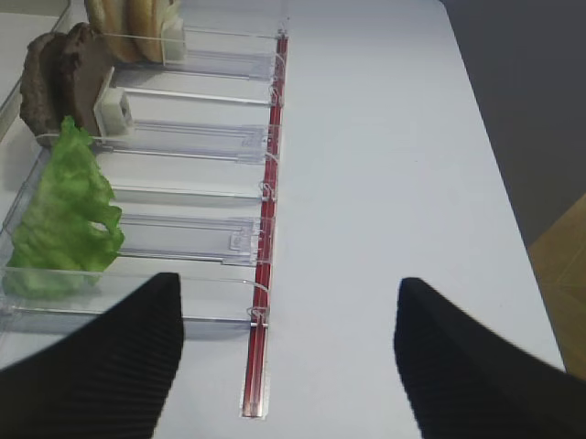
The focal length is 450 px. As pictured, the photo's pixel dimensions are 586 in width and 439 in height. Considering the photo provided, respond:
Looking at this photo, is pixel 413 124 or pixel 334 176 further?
pixel 413 124

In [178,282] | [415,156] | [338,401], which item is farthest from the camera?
[415,156]

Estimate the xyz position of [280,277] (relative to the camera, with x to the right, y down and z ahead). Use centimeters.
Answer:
(-1.1, 5.2, 32.1)

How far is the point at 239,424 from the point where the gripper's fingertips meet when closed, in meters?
0.174

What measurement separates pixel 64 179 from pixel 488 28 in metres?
0.547

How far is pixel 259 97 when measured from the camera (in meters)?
0.438

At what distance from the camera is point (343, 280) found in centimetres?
32.3

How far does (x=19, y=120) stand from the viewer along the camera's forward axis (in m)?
0.395

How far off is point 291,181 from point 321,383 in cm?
16.5

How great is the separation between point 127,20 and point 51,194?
0.203m

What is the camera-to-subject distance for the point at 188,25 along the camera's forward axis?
0.501m

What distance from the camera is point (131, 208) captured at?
348 millimetres

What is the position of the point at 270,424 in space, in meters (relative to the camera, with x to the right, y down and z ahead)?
(-0.014, 0.127, 0.262)

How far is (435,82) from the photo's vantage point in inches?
18.65

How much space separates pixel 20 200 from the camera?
0.344 metres

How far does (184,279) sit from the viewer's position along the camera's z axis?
0.314 meters

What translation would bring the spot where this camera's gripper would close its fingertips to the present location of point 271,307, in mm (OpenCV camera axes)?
(-16, 45, 183)

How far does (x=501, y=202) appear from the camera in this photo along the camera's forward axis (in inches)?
14.96

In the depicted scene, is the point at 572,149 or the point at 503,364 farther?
the point at 572,149

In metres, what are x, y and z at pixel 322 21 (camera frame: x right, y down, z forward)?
(0.032, -0.217, 0.528)

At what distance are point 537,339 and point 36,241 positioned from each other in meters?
0.333

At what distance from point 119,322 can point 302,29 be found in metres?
0.483

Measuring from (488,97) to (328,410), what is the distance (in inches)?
21.87

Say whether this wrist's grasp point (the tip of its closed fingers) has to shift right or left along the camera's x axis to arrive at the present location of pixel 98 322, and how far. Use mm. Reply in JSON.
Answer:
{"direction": "left", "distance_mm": 39}

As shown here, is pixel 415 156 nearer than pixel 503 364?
No

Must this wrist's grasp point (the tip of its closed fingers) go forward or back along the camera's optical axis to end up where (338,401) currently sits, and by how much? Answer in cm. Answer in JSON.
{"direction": "forward", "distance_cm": 15.0}

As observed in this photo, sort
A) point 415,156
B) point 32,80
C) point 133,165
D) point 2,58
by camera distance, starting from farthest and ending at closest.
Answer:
1. point 2,58
2. point 415,156
3. point 133,165
4. point 32,80
